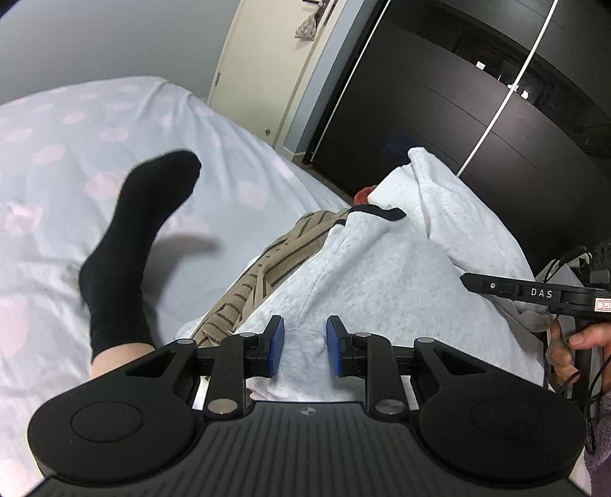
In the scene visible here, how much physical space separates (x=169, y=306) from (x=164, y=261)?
0.06 metres

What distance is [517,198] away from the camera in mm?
1072

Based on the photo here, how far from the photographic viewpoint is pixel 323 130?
1592 millimetres

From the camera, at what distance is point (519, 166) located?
1.01 m

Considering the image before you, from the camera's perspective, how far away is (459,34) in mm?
913

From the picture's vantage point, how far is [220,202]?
410 millimetres

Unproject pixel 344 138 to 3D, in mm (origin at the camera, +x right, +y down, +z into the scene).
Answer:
(157, -618, 1492)

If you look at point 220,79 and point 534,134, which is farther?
point 220,79

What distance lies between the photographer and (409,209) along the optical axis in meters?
0.35

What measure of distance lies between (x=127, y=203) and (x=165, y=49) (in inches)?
69.54

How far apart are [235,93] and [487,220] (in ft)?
6.32

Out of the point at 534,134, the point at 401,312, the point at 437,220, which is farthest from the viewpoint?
the point at 534,134

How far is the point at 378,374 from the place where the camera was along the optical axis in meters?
0.07

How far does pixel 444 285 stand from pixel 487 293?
0.07 metres

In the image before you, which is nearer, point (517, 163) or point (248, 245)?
point (248, 245)

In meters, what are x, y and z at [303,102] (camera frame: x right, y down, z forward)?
(-0.081, -0.859, 1.488)

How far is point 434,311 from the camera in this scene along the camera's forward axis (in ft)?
0.63

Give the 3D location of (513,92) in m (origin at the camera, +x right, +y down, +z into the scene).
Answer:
(0.905, -0.711, 0.889)

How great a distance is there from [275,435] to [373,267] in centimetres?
16.9

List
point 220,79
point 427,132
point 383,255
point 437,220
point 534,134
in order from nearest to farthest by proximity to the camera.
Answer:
1. point 383,255
2. point 437,220
3. point 534,134
4. point 427,132
5. point 220,79

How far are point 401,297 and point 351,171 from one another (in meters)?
1.45

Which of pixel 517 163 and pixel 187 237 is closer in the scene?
pixel 187 237

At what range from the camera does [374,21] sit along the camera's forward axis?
1119 mm
